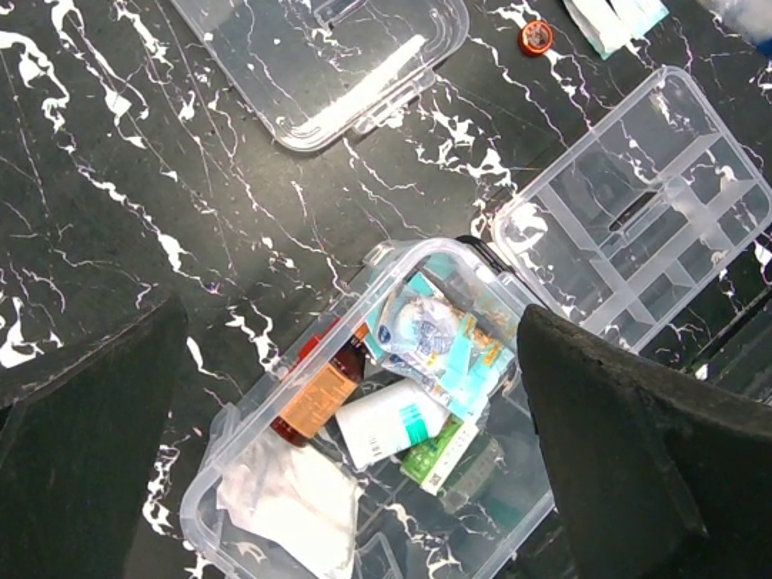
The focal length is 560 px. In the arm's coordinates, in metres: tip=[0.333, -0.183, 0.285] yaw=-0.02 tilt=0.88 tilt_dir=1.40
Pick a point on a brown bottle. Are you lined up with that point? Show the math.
Brown bottle: at (316, 404)
Spot straight below the gripper: (287, 263)
Error right in the image ≈ 0.017 m
Error up in the image ≈ -0.093 m
Image right, in the arm's axes = (cos(yaw), sin(yaw)) = (cos(-0.02), sin(-0.02)) = (1.000, -0.020)
Image up, in the arm's axes = (-sin(yaw), cos(yaw)) = (0.020, 1.000)
Move = error right * image right + error up * image up = 0.017 * (1.000, -0.020) + (-0.093) * (0.020, 1.000) = (0.015, -0.093) m
Goal = tip + move = (0.333, -0.183) + (0.015, -0.093) = (0.348, -0.276) m
Length of the move = sqrt(0.015^2 + (-0.093)^2) = 0.094 m
Lined up (within 0.02 m)? 0.094 >= 0.02, so no
